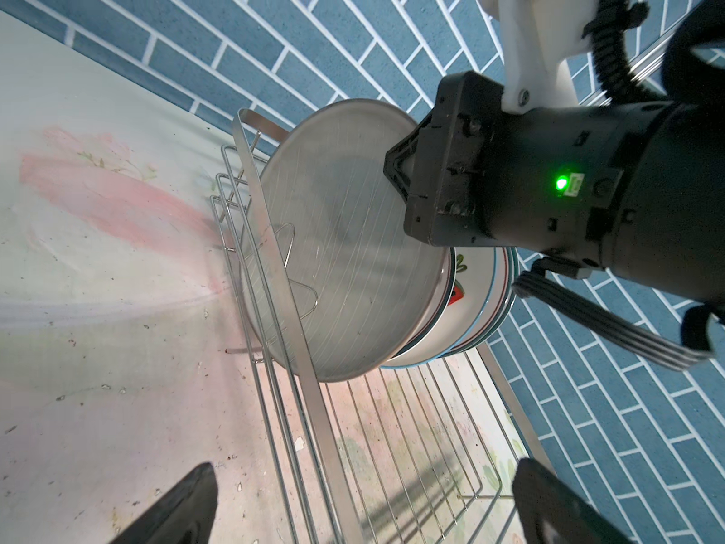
The camera sees the spot at (251, 443) at a depth of 23 cm.
The frontmost plate @ (341, 245) has a depth from the camera of 25 cm.
Of the pair the spot at (147, 313) and the spot at (583, 473), the one farther out is the spot at (583, 473).
Checking the spot at (454, 88) against the spot at (93, 209), the one with less depth is the spot at (454, 88).
The distance separating the frontmost plate @ (341, 245) and the spot at (672, 191) is roughly 20 cm.
